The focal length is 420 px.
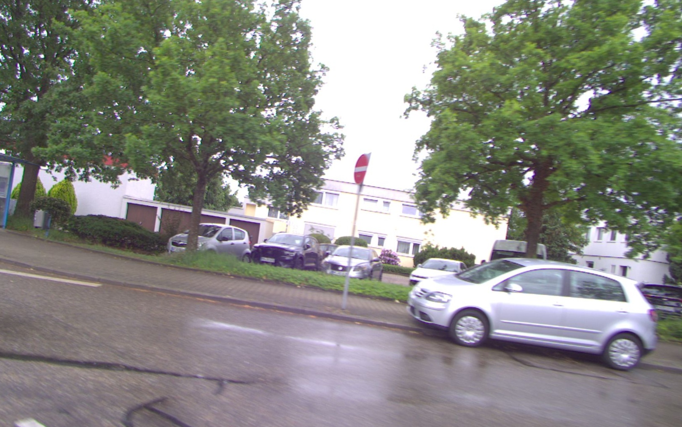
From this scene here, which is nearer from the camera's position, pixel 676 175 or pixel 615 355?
pixel 615 355

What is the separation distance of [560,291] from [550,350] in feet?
4.14

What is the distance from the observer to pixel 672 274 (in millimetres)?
32998

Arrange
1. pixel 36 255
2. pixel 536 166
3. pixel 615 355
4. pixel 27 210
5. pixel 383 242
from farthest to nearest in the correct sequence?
pixel 383 242
pixel 27 210
pixel 536 166
pixel 36 255
pixel 615 355

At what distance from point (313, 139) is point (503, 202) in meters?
5.68

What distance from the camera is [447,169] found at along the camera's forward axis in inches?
431

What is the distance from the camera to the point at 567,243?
34860 millimetres

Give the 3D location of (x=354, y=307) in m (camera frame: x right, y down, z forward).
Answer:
(0.27, 1.85, 8.43)

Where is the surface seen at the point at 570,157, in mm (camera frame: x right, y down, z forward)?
(5207, -1216, 9854)

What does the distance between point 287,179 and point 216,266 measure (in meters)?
3.87

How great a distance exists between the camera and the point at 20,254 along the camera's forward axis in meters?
8.95

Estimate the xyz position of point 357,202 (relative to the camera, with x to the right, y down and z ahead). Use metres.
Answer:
(1.23, -0.82, 32.66)

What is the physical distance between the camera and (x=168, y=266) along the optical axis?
1040cm

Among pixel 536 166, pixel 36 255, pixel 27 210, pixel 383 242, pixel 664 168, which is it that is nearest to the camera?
pixel 36 255

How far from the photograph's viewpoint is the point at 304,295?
30.0 ft

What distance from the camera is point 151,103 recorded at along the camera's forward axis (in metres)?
7.42

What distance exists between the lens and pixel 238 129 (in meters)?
8.39

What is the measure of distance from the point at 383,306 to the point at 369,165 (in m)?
3.35

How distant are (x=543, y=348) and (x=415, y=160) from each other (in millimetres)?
8764

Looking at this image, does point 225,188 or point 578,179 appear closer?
point 578,179

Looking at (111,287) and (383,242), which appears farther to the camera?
(383,242)

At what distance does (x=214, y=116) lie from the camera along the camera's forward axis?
27.4 feet

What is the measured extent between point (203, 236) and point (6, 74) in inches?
323
